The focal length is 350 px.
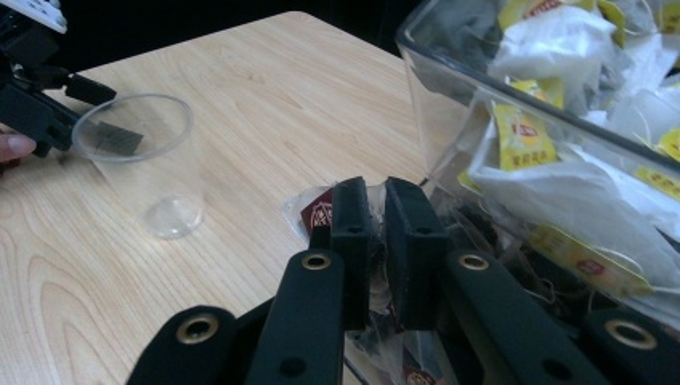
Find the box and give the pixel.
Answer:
(448, 97)

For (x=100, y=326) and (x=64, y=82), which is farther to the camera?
(x=64, y=82)

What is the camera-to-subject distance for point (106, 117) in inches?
9.13

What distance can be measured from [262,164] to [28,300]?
19.7 cm

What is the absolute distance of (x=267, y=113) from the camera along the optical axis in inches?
15.50

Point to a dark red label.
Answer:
(318,215)

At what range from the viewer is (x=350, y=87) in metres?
0.443

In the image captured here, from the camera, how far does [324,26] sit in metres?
0.567

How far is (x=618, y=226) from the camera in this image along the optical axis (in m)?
0.090

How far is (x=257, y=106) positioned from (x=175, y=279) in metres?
0.223

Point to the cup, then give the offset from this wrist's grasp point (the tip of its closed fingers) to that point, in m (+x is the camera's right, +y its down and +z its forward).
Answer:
(140, 161), offset (-0.125, -0.024, 0.089)

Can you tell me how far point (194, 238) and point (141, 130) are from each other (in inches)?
3.53

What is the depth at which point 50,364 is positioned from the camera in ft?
0.682

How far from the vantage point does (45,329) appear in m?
0.221

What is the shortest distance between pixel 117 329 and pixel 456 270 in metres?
0.239

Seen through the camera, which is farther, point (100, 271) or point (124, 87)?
point (124, 87)

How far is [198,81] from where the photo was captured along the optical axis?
0.429 m

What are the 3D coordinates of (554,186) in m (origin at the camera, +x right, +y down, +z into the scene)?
(0.059, -0.001, 0.095)

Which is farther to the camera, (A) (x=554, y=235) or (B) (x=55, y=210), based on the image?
(B) (x=55, y=210)

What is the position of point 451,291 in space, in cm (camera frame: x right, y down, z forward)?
(2.2, 2.0, 6.9)
